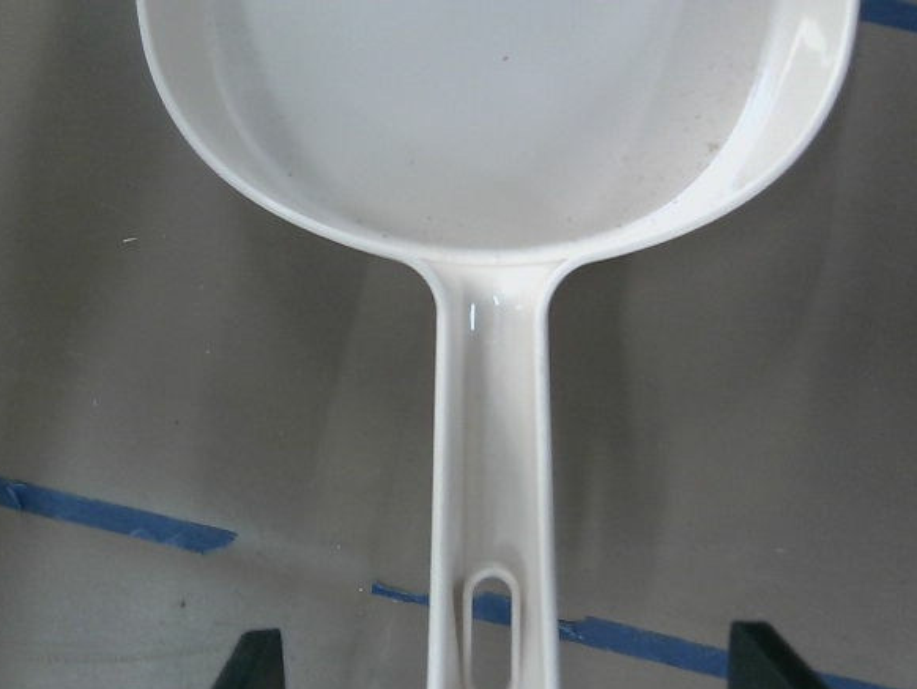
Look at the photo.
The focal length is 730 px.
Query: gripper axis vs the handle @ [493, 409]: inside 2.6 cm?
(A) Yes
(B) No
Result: B
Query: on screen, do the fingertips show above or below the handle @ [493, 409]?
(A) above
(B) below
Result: B
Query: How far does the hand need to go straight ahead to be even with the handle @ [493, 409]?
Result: 0.022 m
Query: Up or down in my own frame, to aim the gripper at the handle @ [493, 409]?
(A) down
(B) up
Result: B
